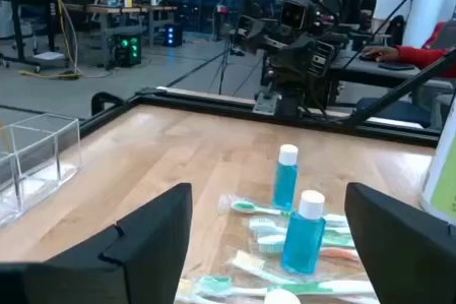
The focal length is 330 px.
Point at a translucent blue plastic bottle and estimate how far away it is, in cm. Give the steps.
Location: (306, 233)
Edges: (289, 228), (322, 236)
Apparent size = √((322 - 289)² + (236 - 228)²) = 34 px
Real size ≈ 3.3 cm
Distance from the camera = focal length · real size / apparent size = 330 · 3.3 / 34 = 32.0 cm
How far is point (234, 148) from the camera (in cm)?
61.2
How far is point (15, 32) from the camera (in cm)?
406.2
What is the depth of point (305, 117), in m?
0.786
